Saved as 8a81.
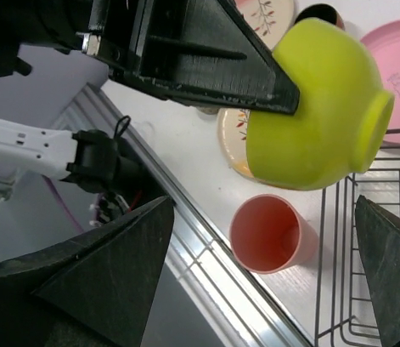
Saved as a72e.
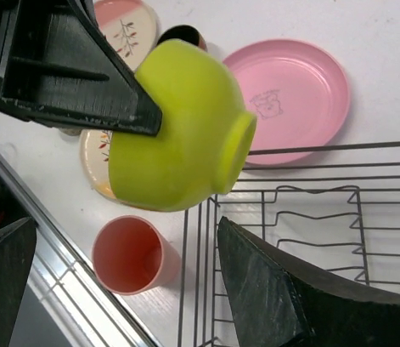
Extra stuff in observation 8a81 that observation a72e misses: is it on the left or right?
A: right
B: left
B
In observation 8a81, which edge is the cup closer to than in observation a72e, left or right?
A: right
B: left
A
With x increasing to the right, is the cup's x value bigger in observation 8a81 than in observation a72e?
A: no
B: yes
B
